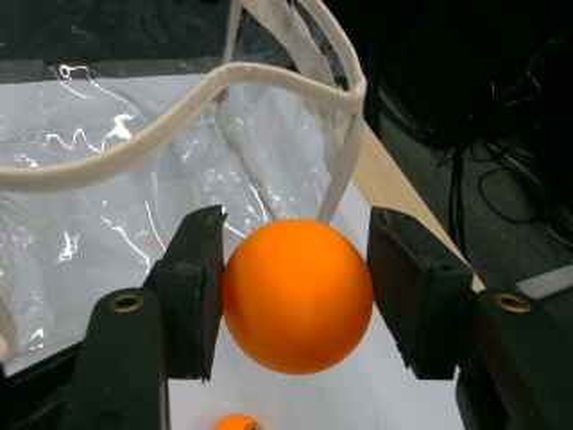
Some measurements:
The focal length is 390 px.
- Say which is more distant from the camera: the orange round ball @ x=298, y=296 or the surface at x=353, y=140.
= surface at x=353, y=140
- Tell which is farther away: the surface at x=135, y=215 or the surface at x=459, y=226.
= surface at x=459, y=226
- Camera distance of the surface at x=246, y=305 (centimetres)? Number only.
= 8.7
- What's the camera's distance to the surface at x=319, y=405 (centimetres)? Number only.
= 29.4
